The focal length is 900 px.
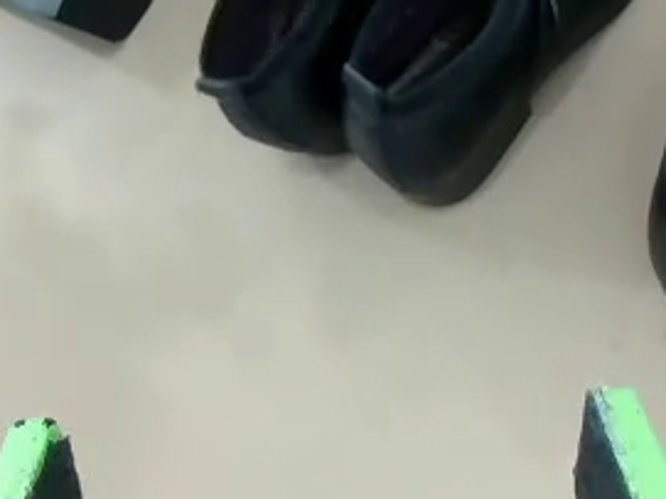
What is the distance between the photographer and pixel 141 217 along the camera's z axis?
1.992ft

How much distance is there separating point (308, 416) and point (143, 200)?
0.21m

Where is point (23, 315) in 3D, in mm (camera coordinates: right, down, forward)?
(-222, 49, 617)

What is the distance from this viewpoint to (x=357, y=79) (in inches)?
15.86

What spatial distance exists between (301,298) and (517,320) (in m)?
0.14

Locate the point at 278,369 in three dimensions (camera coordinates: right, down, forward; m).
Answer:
(-0.031, 0.070, 0.516)

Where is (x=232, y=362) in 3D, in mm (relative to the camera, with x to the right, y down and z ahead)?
(-60, 68, 535)

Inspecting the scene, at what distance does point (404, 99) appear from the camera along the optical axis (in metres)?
0.40

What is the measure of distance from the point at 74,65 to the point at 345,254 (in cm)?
28.7

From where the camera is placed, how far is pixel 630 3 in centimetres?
48.9

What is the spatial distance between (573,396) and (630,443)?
0.32 m

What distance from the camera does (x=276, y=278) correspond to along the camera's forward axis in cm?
54.2

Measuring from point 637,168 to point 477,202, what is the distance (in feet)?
0.30

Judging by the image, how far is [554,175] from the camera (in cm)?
47.6

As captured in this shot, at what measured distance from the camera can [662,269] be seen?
36.5 cm

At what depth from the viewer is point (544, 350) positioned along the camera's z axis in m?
0.44

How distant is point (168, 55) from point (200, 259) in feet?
0.54

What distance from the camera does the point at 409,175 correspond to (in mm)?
428
